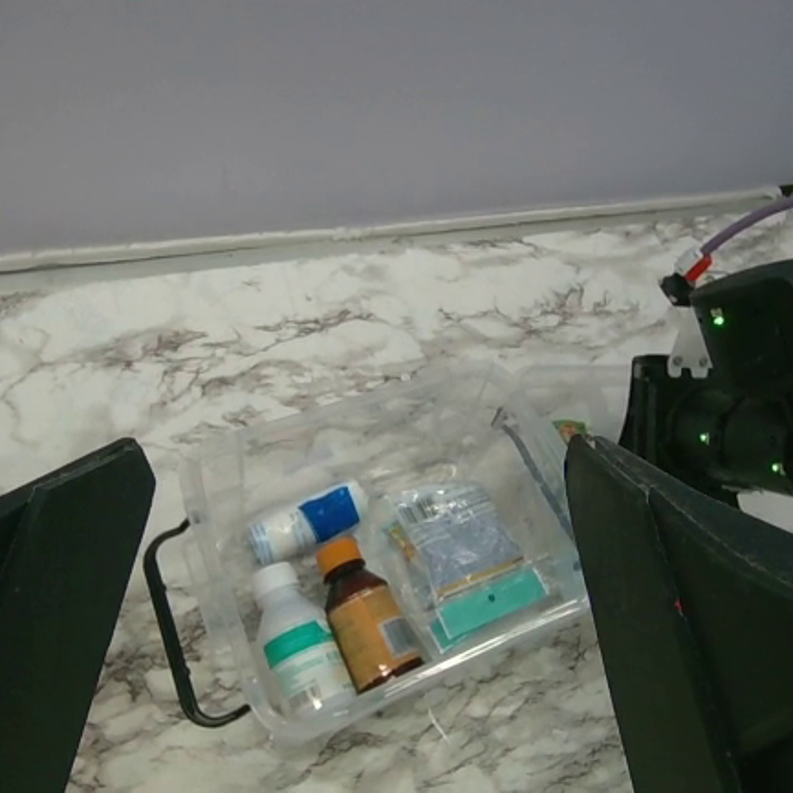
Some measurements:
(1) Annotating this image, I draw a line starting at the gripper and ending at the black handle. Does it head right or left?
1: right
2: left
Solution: 2: left
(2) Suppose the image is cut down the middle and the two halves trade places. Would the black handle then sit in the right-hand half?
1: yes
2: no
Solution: 1: yes
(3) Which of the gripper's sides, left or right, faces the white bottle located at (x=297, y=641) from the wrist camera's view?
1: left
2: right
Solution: 1: left
